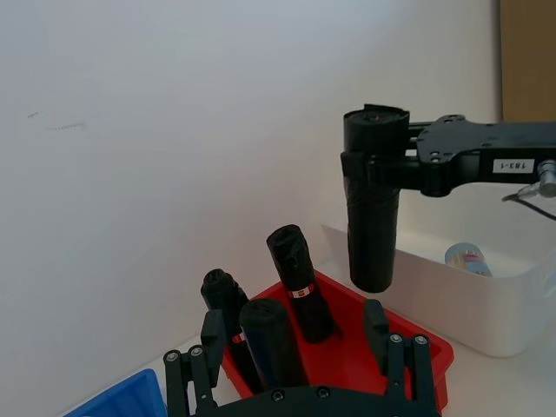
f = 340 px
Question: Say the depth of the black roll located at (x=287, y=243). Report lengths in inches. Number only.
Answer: 15.5

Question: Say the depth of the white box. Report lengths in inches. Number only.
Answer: 13.1

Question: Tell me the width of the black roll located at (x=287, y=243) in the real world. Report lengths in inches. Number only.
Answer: 1.5

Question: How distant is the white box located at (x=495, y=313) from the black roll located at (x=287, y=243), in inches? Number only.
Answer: 8.7

